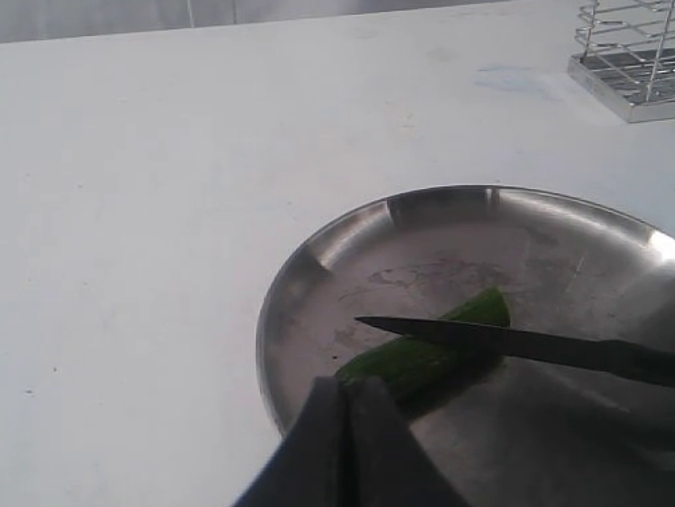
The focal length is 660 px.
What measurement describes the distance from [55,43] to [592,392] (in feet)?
1.948

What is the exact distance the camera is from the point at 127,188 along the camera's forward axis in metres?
0.435

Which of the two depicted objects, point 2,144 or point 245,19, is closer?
point 2,144

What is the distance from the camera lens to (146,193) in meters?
0.431

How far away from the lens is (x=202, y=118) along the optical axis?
523 mm

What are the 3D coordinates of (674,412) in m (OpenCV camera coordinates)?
(0.145, 0.069, 0.288)

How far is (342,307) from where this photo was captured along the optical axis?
0.341m

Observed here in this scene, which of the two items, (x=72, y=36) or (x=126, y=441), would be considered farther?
(x=72, y=36)

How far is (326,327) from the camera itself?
0.330m

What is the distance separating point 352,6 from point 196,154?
360mm

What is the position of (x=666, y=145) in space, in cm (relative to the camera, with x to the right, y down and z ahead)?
(24.5, -8.0, 49.5)

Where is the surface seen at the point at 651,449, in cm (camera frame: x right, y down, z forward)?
(12.9, 8.1, 27.5)

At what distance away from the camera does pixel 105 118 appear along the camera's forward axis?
52.0 centimetres

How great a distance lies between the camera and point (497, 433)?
28.2 cm

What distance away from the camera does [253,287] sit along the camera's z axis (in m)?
0.356

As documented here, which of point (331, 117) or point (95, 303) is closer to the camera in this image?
point (95, 303)

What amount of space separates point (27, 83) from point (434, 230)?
39.5 centimetres

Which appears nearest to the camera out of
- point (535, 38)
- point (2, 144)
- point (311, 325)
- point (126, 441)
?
point (126, 441)

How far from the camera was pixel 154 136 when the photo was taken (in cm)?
49.6

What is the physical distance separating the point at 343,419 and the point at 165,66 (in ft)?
1.888

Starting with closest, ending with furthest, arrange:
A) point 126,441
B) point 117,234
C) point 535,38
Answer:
point 126,441 → point 117,234 → point 535,38

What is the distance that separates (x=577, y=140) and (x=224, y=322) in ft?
1.036

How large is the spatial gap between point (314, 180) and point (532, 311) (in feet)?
0.587
